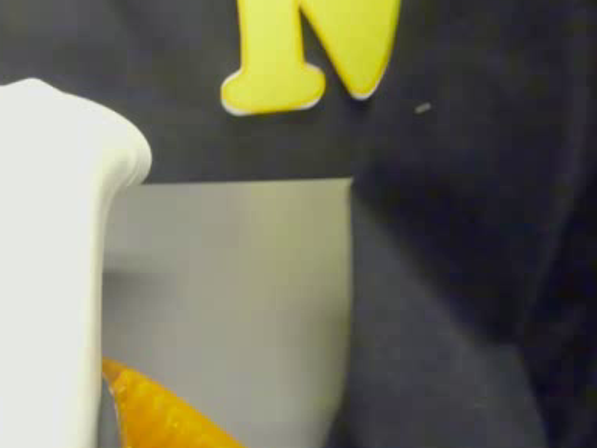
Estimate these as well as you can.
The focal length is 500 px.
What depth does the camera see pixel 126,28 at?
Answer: 18.4in
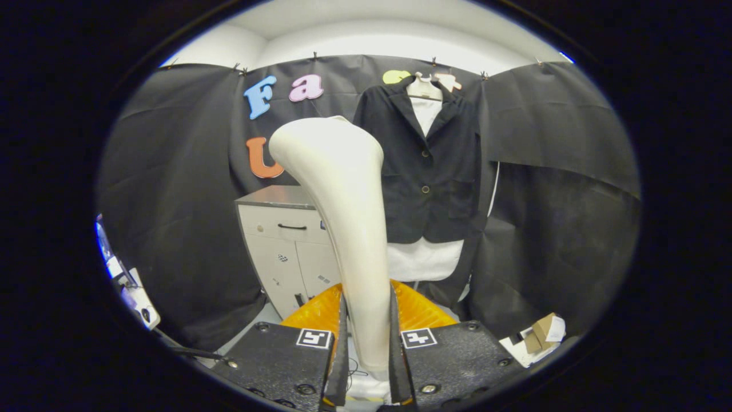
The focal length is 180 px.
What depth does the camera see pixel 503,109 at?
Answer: 22.1in
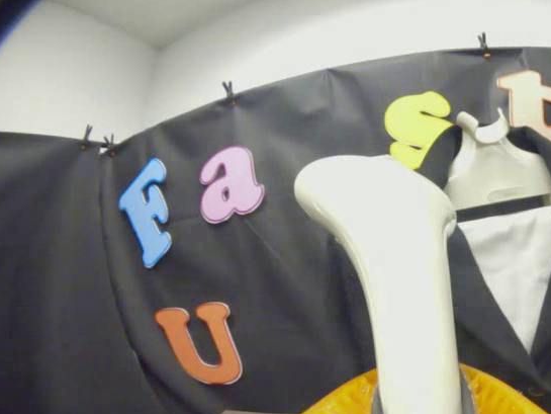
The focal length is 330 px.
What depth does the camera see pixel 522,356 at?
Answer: 8.3in
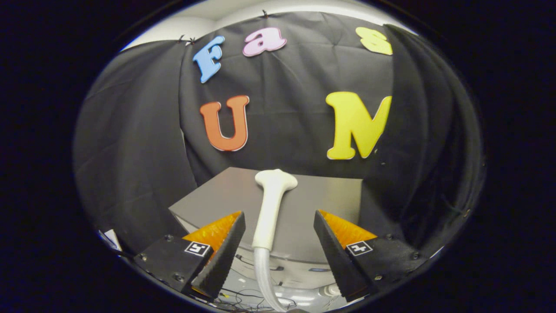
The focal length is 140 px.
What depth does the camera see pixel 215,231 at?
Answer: 3.9in
